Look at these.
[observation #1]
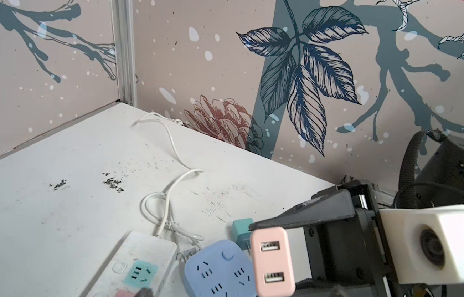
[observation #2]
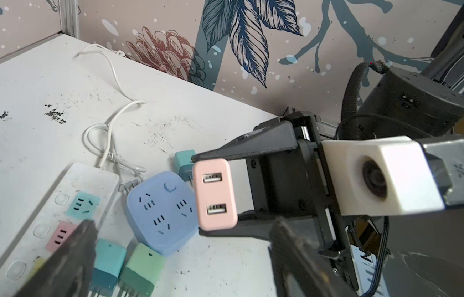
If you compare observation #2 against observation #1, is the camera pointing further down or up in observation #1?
up

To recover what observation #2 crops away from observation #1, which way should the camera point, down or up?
up

